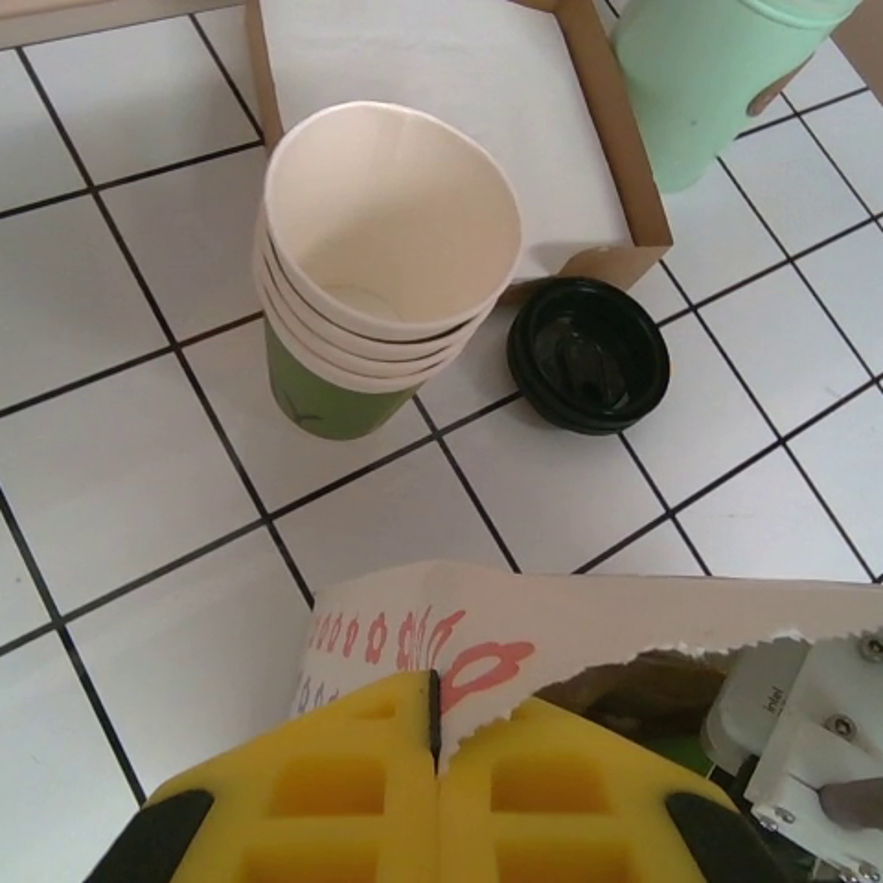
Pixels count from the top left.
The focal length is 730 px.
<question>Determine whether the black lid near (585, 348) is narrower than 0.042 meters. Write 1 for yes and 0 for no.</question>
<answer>0</answer>
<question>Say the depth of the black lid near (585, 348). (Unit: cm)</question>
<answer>41.2 centimeters</answer>
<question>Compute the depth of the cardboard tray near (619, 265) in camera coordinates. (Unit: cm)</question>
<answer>41.0 centimeters</answer>
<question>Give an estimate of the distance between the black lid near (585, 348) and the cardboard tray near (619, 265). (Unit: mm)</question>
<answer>50 millimeters</answer>
